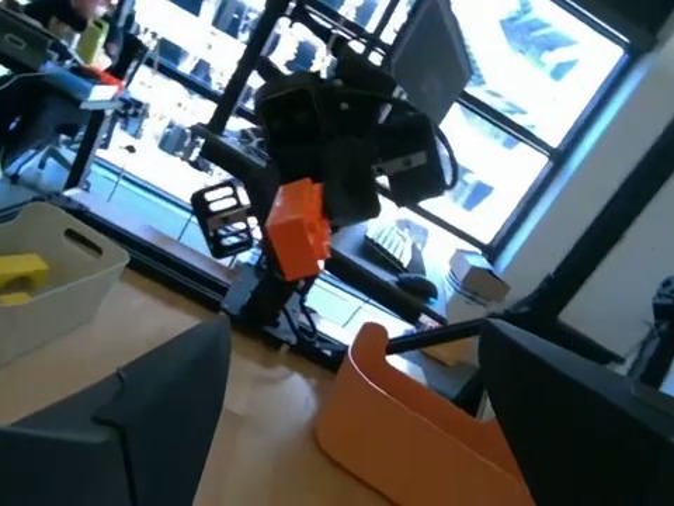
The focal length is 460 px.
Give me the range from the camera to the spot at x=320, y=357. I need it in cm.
72cm
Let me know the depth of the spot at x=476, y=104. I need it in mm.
3328mm
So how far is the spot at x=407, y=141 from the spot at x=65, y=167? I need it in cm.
299cm
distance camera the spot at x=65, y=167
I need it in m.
2.72m
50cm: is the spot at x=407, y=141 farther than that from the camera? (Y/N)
N
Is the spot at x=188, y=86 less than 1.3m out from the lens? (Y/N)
N
